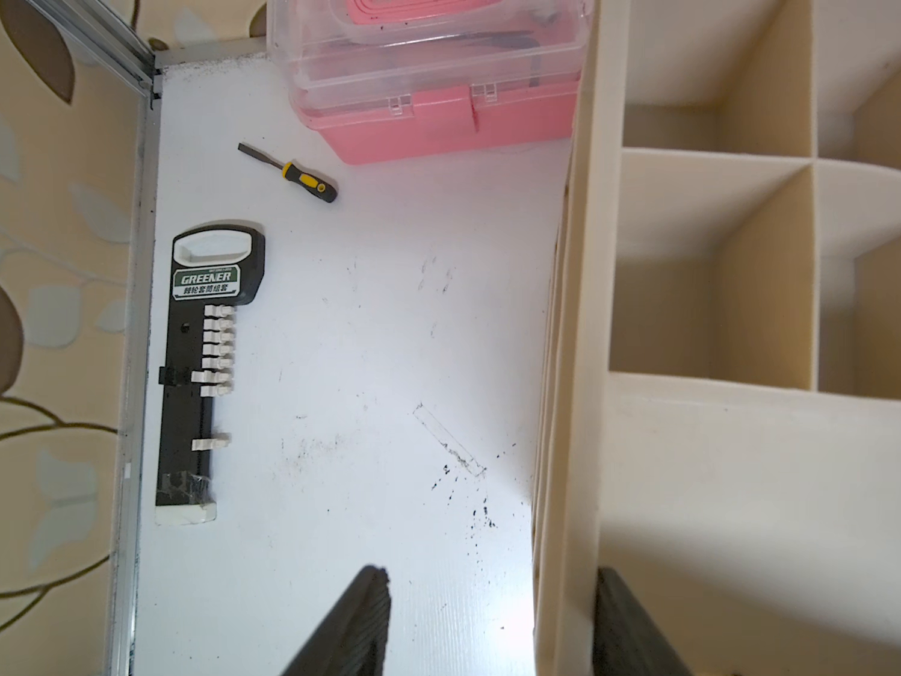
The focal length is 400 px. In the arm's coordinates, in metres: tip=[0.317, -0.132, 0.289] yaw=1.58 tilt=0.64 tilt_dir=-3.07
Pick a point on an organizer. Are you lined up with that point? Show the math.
Organizer: at (890, 449)
Spot straight below the gripper: (504, 474)
Error right in the image ≈ 0.127 m
Error up in the image ≈ 0.028 m
Image right, in the arm's axes = (cos(yaw), sin(yaw)) = (cos(1.58), sin(1.58)) = (-0.009, 1.000)
Image up, in the arm's axes = (-sin(yaw), cos(yaw)) = (-1.000, -0.009)
Move = error right * image right + error up * image up = 0.127 * (-0.009, 1.000) + 0.028 * (-1.000, -0.009) = (-0.029, 0.127) m
Goal = tip + move = (0.317, -0.132) + (-0.029, 0.127) = (0.288, -0.005) m
Distance to move = sqrt((-0.029)^2 + 0.127^2) = 0.130 m
Lined up (within 0.02 m)? 0.130 >= 0.02, so no
